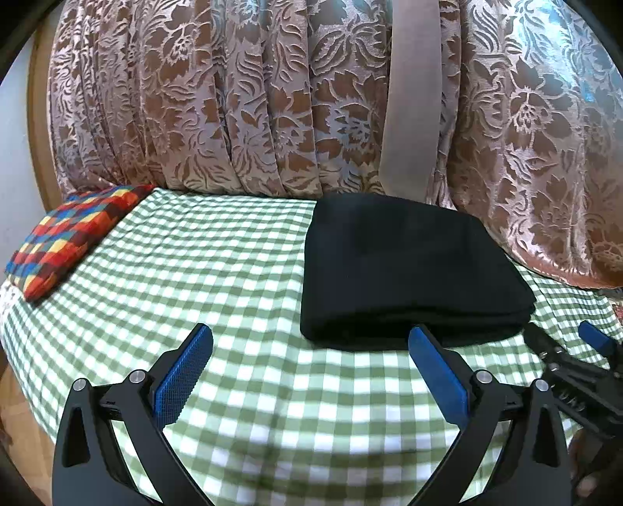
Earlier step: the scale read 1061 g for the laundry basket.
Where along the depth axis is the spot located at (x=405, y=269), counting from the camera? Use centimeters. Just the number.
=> 23.6
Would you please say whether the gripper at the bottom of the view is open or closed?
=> The gripper is open.
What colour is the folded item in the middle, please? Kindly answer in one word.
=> Black
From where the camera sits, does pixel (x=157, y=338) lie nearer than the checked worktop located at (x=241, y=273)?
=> Yes
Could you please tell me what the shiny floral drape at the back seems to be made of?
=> It seems to be made of a shiny woven fabric.
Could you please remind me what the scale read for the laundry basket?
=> The scale read 1061 g for the laundry basket.
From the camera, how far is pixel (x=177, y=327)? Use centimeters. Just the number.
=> 24.1
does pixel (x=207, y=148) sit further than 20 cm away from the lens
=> Yes
